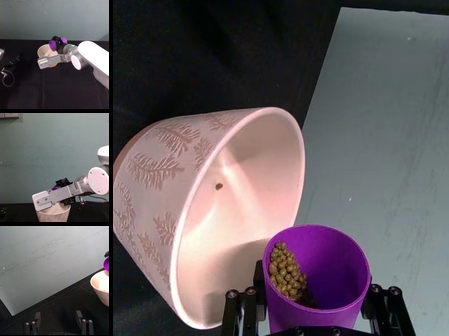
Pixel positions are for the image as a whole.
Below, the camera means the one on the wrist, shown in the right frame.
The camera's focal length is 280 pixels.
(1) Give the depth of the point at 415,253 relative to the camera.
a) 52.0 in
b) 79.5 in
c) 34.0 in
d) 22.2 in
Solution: d)
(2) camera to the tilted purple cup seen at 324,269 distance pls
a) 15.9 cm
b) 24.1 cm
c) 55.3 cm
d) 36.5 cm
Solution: a)
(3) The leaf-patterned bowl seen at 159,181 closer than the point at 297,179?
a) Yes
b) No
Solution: a)
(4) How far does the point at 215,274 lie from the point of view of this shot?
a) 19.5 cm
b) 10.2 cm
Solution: a)
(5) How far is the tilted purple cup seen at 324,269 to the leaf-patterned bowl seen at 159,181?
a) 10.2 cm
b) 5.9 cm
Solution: a)
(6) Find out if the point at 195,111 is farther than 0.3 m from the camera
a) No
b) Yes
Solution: a)
